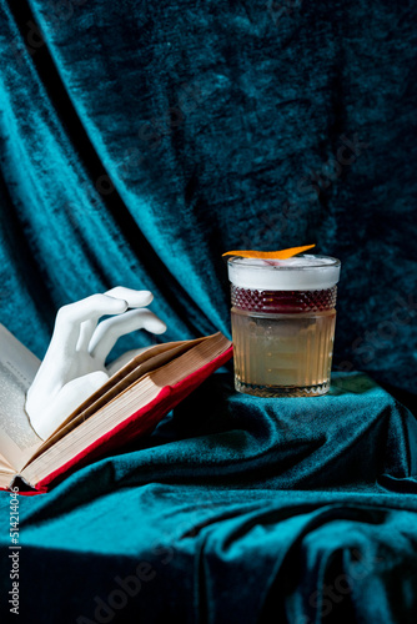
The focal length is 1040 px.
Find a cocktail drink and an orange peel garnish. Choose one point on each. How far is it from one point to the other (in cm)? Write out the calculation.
Cocktail drink: pixel (284, 323), depth ~ 77.2 cm
Orange peel garnish: pixel (270, 252), depth ~ 82.4 cm
Gap across the image ~ 5.6 cm
Depth gap = 82.4 - 77.2 = 5.2 cm
Total distance = sqrt(gap across the image**2 + depth gap**2) = sqrt(5.6**2 + 5.2**2) = 7.6 cm
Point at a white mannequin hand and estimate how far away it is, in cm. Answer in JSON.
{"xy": [84, 352], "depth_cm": 79.0}
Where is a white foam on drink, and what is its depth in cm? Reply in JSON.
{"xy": [285, 273], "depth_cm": 76.1}
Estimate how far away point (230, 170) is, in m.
0.924
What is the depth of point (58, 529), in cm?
68.6
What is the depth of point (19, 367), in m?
0.818
